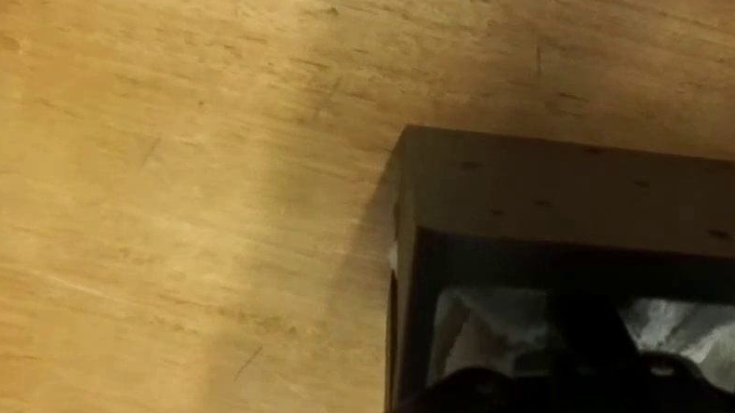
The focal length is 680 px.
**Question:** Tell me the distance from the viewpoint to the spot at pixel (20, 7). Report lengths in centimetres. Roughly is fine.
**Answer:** 25

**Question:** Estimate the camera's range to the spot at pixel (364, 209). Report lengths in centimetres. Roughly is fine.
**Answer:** 27

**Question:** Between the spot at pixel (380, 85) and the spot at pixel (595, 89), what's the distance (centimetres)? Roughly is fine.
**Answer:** 8

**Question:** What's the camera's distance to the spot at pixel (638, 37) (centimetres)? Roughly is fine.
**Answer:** 24

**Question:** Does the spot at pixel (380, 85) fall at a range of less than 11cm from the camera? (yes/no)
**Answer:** no

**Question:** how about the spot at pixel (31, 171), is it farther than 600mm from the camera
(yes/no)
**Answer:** no

